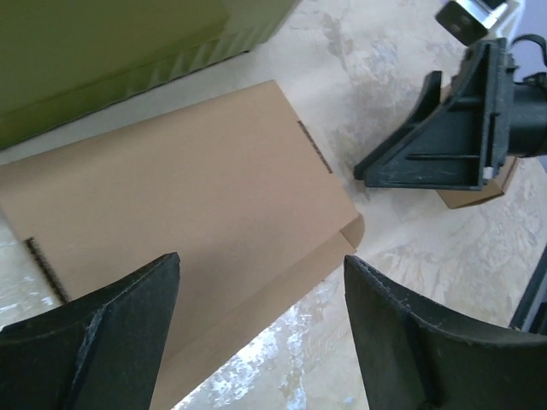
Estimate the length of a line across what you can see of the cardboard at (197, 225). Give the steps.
Real size ≈ 16.6 cm
Edge pixels: (121, 128), (272, 320)
Apparent size = √((272 - 121)² + (320 - 128)²) = 244 px
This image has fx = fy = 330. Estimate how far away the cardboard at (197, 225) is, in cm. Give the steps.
Distance = focal length × real size / apparent size = 330 × 16.6 / 244 = 22.5 cm
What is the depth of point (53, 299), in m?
0.186
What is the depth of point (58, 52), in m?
0.133
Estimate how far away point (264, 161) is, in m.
0.241
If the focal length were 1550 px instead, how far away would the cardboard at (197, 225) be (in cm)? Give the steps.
Distance = focal length × real size / apparent size = 1550 × 16.6 / 244 = 105.5 cm
